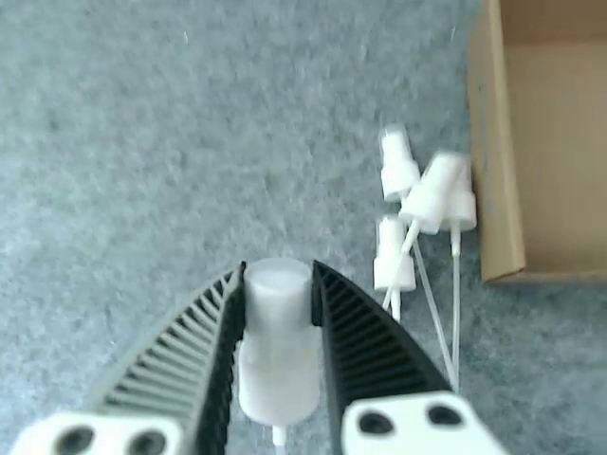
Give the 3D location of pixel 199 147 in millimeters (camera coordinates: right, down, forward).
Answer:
(-67, -54, 276)

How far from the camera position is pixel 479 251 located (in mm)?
238

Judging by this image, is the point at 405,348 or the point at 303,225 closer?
the point at 405,348

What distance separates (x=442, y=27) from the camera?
10.88 inches

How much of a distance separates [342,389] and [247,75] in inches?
9.70

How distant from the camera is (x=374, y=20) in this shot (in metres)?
0.286

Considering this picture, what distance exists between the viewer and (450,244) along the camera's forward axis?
241 mm

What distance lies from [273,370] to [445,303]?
0.447 feet

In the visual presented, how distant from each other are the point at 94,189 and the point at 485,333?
0.254 meters

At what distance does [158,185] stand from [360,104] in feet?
0.453

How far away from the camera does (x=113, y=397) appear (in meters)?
0.082

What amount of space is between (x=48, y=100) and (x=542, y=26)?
0.332 meters

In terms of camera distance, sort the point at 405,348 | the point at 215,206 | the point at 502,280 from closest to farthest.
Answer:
the point at 405,348, the point at 502,280, the point at 215,206

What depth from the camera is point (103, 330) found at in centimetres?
25.9

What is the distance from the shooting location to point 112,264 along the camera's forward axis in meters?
0.267

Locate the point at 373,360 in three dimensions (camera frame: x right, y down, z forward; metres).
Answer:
(0.015, 0.028, 0.093)

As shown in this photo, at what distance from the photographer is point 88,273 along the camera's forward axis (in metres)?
0.269

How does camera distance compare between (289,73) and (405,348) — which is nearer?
(405,348)

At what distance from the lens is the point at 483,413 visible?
221mm

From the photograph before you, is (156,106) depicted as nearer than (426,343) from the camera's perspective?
No

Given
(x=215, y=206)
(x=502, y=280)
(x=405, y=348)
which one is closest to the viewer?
(x=405, y=348)

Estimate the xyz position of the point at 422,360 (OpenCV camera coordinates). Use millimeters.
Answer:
(25, 27, 91)

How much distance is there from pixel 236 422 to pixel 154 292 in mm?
89
